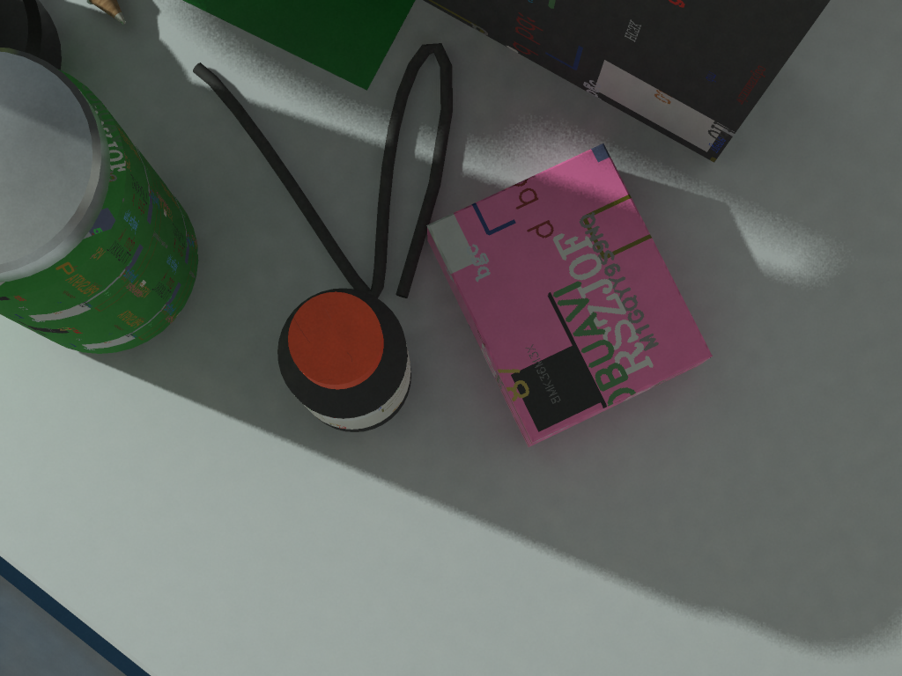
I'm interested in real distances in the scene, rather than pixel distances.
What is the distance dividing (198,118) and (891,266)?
0.931 feet

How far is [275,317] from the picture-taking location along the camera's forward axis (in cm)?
53.3

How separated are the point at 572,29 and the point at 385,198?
0.326 feet

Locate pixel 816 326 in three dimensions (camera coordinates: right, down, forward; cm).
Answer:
(14.5, -0.5, 53.4)

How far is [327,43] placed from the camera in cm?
55.0

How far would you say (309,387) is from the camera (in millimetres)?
448

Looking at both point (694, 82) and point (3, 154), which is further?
point (694, 82)

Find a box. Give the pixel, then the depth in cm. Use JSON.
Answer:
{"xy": [566, 294], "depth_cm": 50.7}

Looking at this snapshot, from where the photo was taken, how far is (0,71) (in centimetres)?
39.3

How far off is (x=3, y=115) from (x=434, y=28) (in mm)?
211

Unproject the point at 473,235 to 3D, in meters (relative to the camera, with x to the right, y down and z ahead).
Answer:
(0.008, -0.039, 0.510)

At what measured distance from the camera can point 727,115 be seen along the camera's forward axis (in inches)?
19.39

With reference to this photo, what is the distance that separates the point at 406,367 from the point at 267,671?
0.443 ft

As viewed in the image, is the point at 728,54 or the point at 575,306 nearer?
the point at 728,54

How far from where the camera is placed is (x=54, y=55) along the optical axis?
53.5cm

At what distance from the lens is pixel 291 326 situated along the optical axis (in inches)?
17.00

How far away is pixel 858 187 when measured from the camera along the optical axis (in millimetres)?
543

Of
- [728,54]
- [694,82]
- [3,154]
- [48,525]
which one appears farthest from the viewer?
[48,525]
